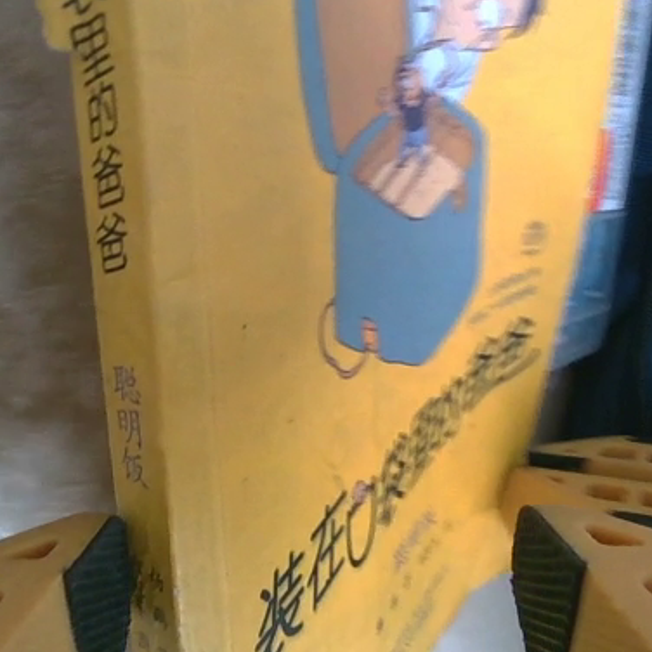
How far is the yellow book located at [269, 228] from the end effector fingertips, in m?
0.045 meters
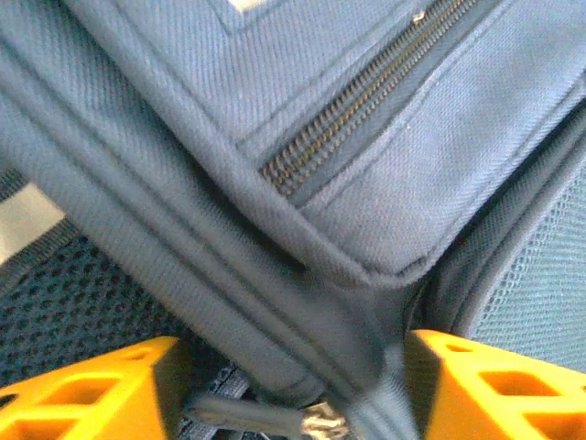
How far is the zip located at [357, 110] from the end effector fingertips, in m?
0.062 meters
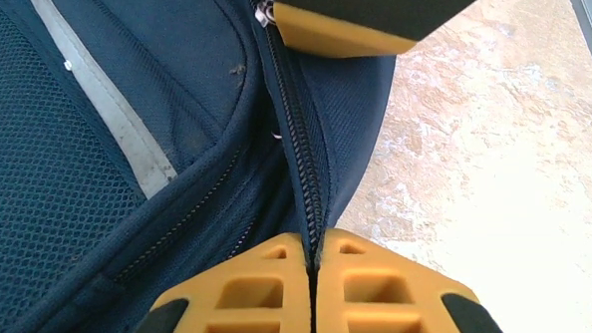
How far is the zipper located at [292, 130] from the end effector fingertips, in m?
0.031 meters
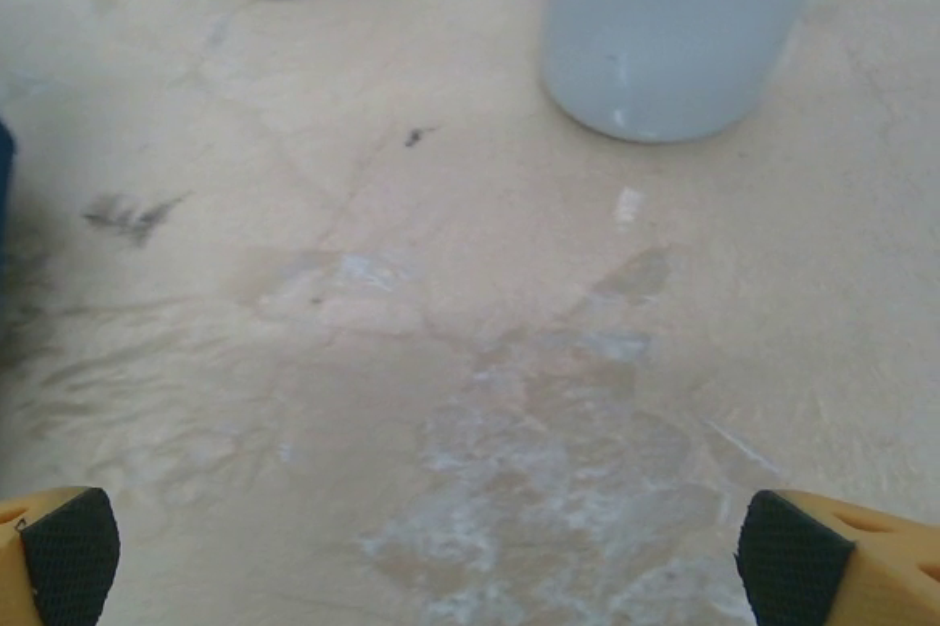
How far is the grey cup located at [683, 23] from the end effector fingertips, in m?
0.142 meters
